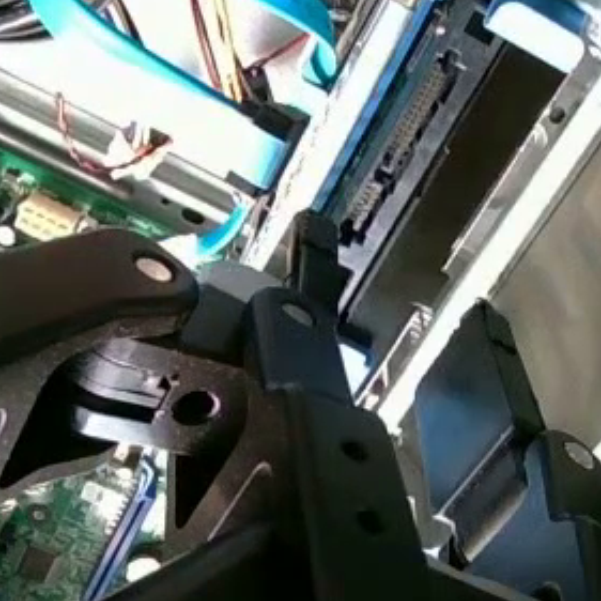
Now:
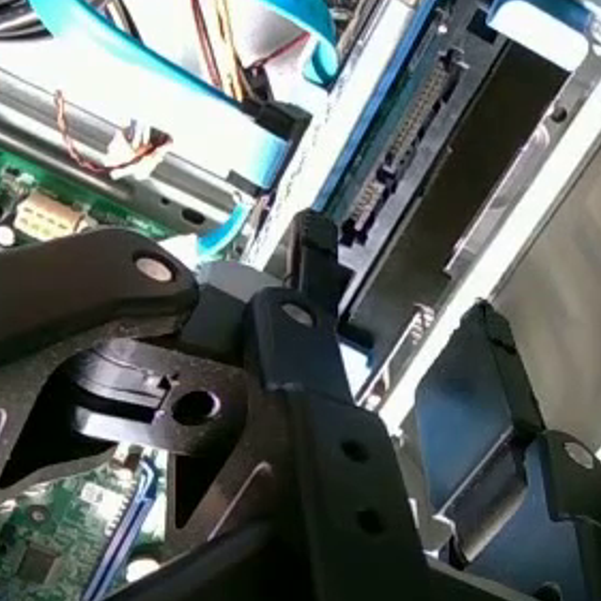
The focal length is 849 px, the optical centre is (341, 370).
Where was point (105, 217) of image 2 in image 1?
[105, 217]
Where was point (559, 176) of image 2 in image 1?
[556, 176]
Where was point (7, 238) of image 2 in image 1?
[8, 238]
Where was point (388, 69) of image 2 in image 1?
[386, 70]
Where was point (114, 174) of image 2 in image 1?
[114, 174]
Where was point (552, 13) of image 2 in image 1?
[548, 15]
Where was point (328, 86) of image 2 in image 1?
[327, 87]
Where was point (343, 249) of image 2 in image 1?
[342, 248]
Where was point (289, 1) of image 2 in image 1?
[288, 2]
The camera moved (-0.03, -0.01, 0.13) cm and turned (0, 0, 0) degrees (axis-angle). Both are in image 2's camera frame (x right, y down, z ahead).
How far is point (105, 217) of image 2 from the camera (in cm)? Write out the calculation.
Same point in image 1: (105, 217)
Lens distortion: small
Corrected for the turn = (105, 217) rotated by (0, 0, 0) degrees = (105, 217)
Shift in x = 105 − 105 = 0 px, too small to triangulate
Depth ≈ 30.5 cm
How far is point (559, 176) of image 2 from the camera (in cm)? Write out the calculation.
Same point in image 1: (556, 176)
Lens distortion: small
Corrected for the turn = (556, 176) rotated by (0, 0, 0) degrees = (556, 176)
Shift in x = 556 − 559 = -3 px, too small to triangulate
Depth ≈ 15.7 cm
